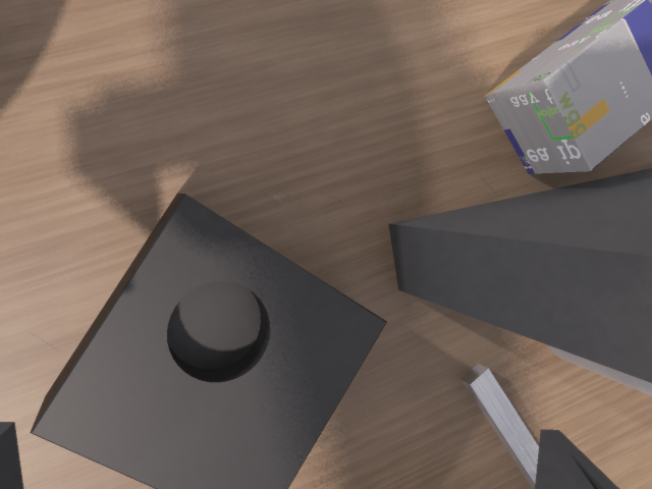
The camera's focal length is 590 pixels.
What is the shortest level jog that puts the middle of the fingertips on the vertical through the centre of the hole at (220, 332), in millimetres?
Approximately 5 mm.
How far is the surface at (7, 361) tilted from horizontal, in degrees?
Approximately 0°.
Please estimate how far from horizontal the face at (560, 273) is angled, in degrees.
Approximately 90°.
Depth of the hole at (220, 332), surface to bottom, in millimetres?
Approximately 14 mm.
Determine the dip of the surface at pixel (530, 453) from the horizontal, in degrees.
Approximately 0°.
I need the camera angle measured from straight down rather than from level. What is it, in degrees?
Approximately 19°.
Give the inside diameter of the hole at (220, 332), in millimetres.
Approximately 30 mm.
